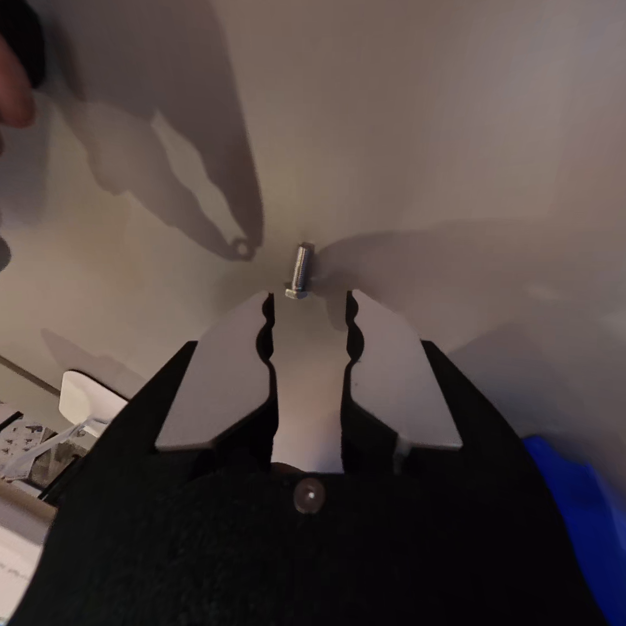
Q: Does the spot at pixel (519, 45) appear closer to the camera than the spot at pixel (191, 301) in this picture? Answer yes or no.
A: yes
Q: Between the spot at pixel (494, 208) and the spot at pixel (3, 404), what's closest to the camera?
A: the spot at pixel (494, 208)
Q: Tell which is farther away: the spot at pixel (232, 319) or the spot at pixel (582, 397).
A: the spot at pixel (582, 397)
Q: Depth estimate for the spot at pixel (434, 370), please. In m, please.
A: 0.081 meters
